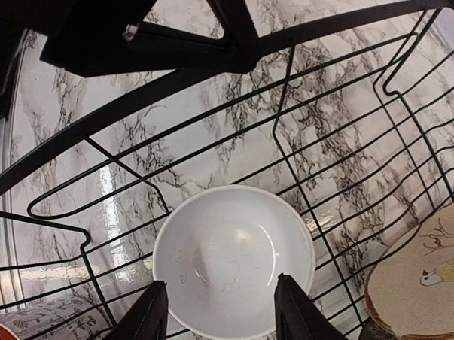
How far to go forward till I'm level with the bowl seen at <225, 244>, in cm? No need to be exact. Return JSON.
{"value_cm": 10}
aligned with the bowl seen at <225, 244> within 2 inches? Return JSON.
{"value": false}
